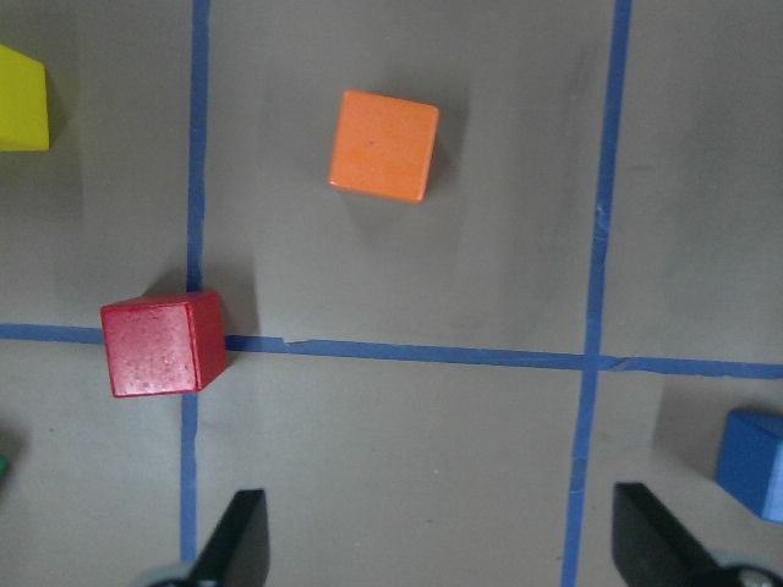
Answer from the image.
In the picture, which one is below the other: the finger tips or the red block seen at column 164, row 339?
The finger tips appear below the red block seen at column 164, row 339 in the picture.

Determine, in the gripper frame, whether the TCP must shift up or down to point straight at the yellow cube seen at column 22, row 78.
Move up.

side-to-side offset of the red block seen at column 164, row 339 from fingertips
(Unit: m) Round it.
0.13 m to the left.

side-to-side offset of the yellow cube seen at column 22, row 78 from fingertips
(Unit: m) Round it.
0.21 m to the left.

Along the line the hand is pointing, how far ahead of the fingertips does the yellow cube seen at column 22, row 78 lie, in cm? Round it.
Still 16 cm.

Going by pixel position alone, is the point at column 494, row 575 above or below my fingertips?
The point at column 494, row 575 appears below the fingertips in the shot.

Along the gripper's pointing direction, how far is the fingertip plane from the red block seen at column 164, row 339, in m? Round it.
0.14 m ahead.

